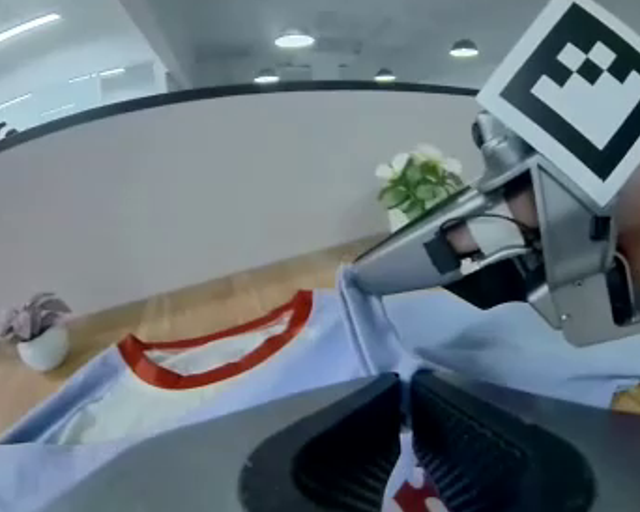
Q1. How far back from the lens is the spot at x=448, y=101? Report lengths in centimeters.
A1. 41.7 cm

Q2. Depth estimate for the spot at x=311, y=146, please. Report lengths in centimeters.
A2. 38.3 cm

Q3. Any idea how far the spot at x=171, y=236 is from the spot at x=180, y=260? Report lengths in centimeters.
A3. 3.5 cm

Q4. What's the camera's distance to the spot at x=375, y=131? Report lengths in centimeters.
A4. 40.2 cm

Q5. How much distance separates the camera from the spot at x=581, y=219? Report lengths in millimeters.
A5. 75 mm

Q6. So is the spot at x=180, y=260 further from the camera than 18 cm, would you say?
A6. Yes

